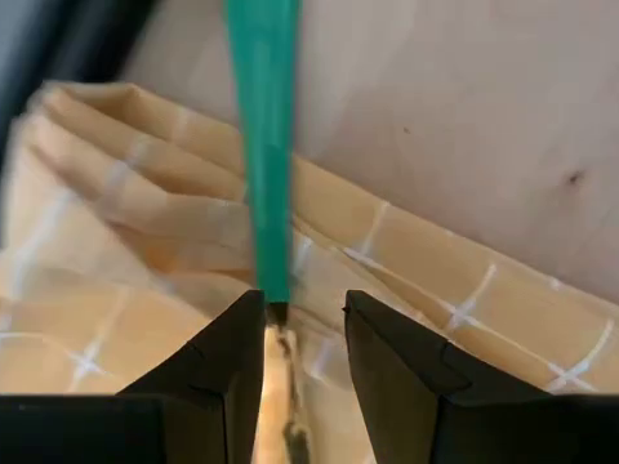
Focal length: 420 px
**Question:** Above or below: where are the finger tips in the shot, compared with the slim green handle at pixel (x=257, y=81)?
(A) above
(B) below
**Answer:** B

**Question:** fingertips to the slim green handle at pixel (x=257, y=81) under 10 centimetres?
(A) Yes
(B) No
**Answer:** A

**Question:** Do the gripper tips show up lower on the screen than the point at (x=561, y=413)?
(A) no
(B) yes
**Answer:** A

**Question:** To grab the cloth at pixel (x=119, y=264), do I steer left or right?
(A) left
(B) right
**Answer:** A

